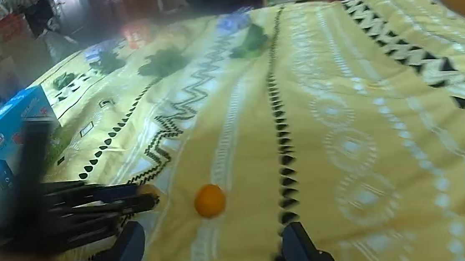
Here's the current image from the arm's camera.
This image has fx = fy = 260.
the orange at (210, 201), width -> 3.6 cm
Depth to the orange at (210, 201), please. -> 28.2 cm
